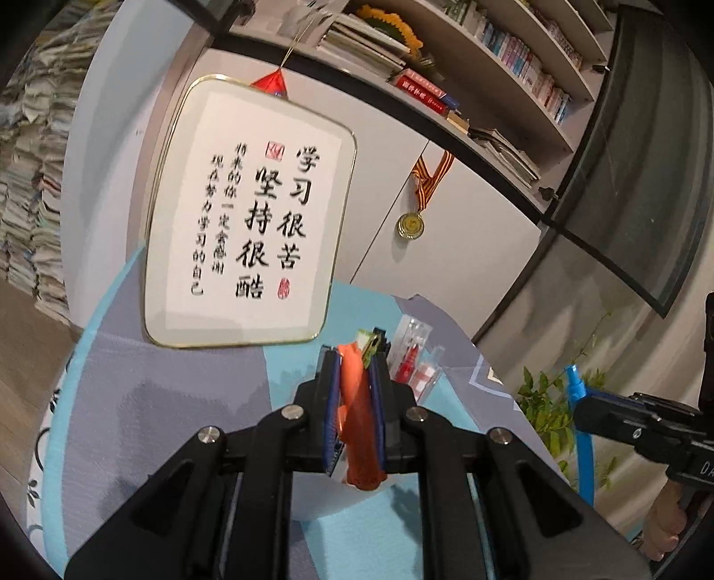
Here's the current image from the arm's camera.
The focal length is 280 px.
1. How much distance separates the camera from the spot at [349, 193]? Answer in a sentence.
The distance between the camera and the spot at [349, 193] comes out to 55.2 centimetres.
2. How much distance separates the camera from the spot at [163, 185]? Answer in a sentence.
The distance between the camera and the spot at [163, 185] comes out to 16.3 centimetres.
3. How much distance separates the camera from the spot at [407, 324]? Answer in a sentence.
The distance between the camera and the spot at [407, 324] comes out to 14.9 centimetres.
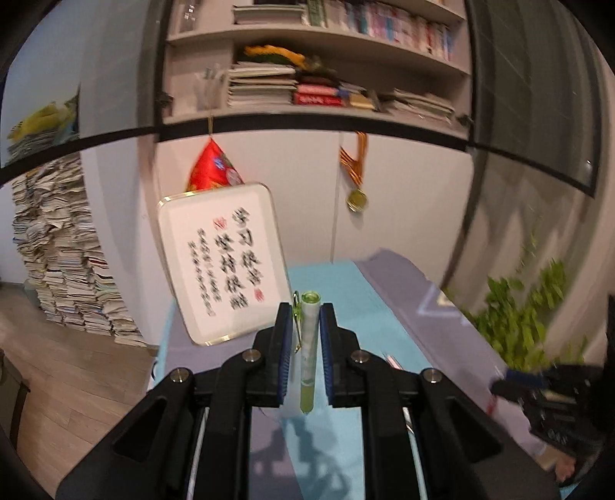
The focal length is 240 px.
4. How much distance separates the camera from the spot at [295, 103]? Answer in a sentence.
The distance between the camera and the spot at [295, 103] comes out to 54.7 centimetres.
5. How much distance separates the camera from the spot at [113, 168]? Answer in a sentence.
The distance between the camera and the spot at [113, 168] comes out to 44.2 centimetres.
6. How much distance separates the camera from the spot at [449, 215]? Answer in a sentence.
The distance between the camera and the spot at [449, 215] comes out to 77.3 centimetres.
